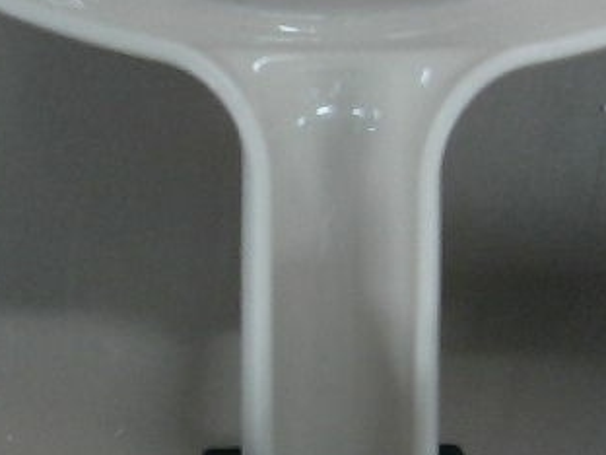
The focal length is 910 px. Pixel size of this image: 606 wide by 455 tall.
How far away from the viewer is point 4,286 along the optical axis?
215 mm

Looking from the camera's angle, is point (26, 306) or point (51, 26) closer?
point (51, 26)

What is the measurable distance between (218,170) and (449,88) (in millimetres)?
75

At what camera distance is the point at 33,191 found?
0.211 meters

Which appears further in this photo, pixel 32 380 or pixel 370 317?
pixel 32 380

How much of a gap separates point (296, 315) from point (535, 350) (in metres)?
0.091

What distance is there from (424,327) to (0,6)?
8.7 cm

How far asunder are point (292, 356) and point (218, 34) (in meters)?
0.073

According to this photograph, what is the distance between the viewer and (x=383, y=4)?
0.653ft

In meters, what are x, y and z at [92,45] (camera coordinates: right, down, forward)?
(-0.047, -0.041, 0.205)

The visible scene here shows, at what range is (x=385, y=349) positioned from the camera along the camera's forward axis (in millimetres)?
151

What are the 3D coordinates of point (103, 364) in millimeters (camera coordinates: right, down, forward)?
(-49, 33, 219)

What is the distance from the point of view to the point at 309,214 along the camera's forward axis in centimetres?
15.5

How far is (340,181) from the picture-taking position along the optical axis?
156mm

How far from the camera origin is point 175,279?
0.707 feet

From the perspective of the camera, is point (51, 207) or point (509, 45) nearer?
point (509, 45)

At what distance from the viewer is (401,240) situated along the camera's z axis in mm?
151

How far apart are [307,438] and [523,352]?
87mm

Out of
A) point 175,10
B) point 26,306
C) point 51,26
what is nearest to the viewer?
point 51,26

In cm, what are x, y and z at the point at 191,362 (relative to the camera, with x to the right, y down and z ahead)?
(-2.7, 3.3, 21.9)

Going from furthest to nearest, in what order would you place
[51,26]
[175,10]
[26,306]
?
1. [26,306]
2. [175,10]
3. [51,26]

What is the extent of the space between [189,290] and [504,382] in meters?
0.080

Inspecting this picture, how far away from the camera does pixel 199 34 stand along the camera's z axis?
18.6cm
